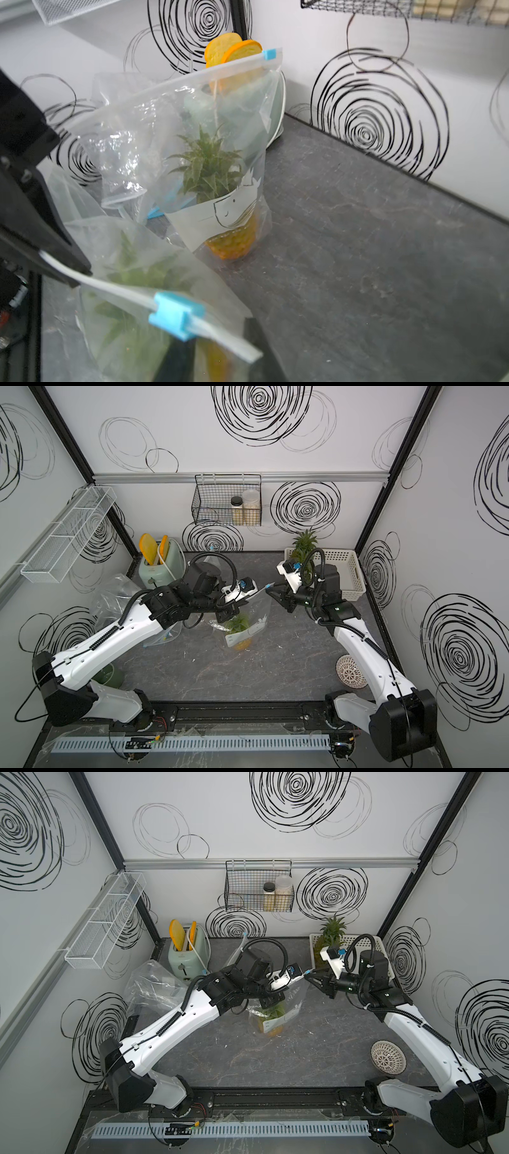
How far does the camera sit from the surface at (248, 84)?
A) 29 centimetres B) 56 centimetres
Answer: A
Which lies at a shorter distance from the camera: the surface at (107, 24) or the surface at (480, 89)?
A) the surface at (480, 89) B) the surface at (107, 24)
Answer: A
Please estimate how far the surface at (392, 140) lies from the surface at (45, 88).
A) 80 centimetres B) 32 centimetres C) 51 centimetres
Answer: A
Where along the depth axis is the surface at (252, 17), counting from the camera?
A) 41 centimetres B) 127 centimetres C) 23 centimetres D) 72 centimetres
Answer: D
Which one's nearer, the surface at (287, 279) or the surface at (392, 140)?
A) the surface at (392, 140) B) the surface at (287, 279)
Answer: B
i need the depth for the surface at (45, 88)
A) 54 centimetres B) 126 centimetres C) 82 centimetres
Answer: A
